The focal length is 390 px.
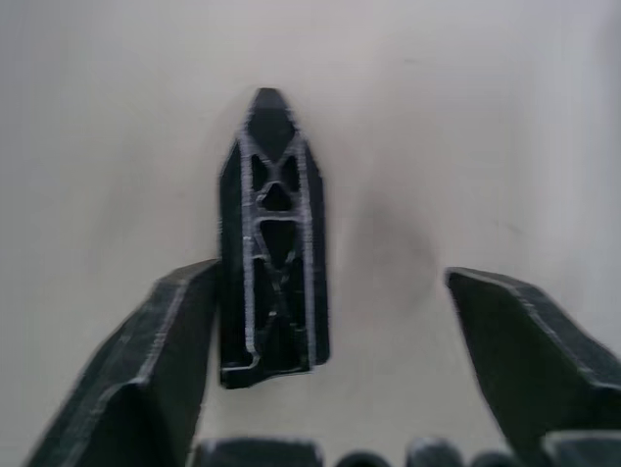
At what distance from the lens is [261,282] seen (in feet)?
0.302

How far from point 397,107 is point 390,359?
73 millimetres

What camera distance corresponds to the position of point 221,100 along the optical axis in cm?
10.8

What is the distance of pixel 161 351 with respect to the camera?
0.201 ft

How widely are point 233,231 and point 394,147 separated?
0.054m

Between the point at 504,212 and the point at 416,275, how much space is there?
0.111 feet

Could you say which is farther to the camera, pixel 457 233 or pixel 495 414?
pixel 457 233

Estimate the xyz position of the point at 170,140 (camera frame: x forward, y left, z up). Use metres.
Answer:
(0.106, 0.038, 0.026)

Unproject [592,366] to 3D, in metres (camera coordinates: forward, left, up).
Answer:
(0.060, -0.044, -0.021)

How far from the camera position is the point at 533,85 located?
11.9 centimetres

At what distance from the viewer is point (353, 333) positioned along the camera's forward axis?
10.6 cm

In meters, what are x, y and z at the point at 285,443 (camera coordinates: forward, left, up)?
(0.054, 0.003, -0.030)

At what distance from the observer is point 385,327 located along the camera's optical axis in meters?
0.107

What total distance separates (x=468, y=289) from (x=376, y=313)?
0.025 meters

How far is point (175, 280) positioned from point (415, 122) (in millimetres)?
82

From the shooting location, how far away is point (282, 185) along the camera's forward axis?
0.315 ft

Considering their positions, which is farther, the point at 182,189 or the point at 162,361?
the point at 182,189

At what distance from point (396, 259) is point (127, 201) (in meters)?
0.076

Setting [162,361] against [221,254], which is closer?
[162,361]

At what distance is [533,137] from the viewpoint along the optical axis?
118 mm

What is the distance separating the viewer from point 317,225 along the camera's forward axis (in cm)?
10.3
